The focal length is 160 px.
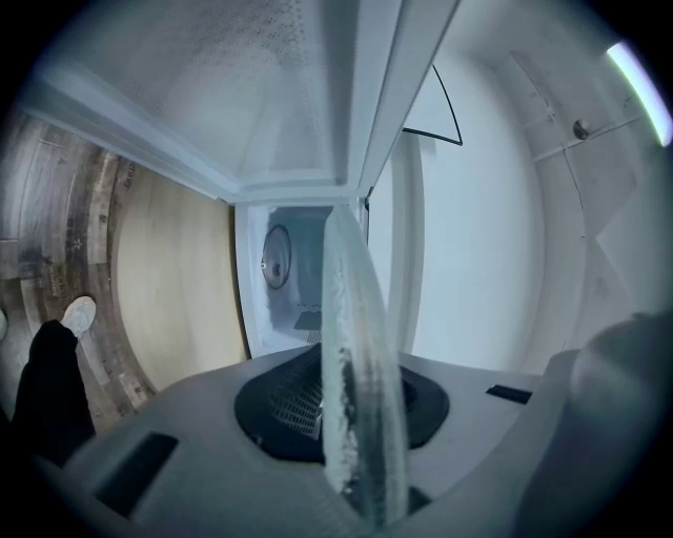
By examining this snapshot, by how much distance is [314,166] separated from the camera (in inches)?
6.49

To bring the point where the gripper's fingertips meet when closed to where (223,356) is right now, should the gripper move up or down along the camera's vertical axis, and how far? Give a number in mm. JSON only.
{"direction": "down", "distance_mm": 123}

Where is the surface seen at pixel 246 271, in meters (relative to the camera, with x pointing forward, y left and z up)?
(0.270, 0.168, -0.008)

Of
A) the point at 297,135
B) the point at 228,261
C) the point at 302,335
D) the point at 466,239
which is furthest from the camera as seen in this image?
the point at 466,239

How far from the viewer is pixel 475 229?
2.893ft

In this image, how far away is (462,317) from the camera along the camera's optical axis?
933 mm

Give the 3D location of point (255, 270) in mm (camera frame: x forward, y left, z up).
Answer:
(303, 168, -7)

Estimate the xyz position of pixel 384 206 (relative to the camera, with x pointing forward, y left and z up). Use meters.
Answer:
(1.000, -0.315, 0.408)

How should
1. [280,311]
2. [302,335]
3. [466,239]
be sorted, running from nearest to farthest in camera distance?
[302,335] < [280,311] < [466,239]

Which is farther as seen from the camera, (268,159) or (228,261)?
(228,261)

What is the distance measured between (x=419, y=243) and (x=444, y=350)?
81.0 centimetres

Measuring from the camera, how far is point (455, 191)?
86.1cm

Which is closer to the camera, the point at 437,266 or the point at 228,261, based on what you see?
the point at 228,261

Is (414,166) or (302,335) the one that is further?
(414,166)

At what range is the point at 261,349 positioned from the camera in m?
0.303

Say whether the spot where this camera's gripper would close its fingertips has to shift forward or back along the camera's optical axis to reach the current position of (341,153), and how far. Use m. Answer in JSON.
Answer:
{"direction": "forward", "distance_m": 0.028}

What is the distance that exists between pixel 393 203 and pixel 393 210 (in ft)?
0.171

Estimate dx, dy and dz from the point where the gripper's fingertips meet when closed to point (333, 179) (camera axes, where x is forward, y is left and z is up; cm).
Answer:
(7.8, 1.2, 16.7)

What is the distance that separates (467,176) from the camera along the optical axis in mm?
849

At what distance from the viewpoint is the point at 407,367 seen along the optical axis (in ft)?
0.234

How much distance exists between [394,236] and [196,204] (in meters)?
1.032

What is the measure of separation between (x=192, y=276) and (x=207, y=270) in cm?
3.1

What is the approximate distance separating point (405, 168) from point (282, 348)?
125.9cm

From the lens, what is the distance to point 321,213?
46.2 cm

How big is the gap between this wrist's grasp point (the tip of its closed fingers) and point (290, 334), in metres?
0.289

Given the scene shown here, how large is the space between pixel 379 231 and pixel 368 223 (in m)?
0.815

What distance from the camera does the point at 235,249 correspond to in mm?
282
